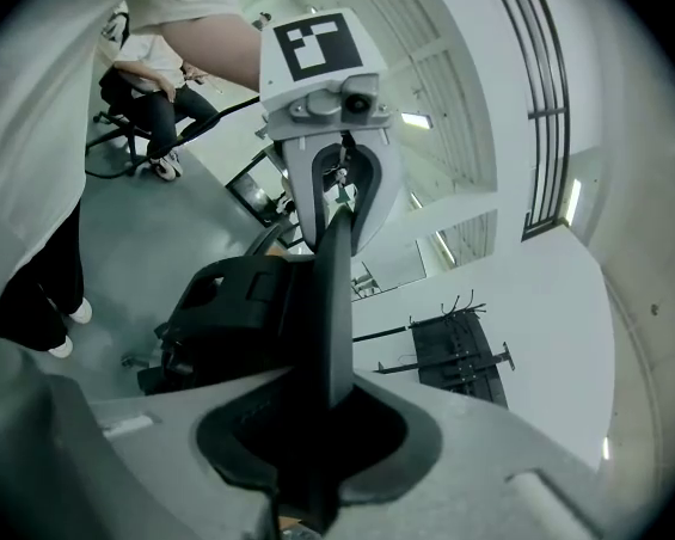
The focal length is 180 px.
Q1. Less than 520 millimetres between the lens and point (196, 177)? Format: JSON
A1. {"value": false}

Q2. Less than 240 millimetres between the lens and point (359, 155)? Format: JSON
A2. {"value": true}

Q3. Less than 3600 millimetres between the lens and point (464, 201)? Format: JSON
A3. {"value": true}

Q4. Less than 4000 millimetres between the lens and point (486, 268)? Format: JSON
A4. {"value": true}

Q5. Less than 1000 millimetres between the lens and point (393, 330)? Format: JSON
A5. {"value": false}

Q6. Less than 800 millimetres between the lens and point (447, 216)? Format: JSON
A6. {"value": false}

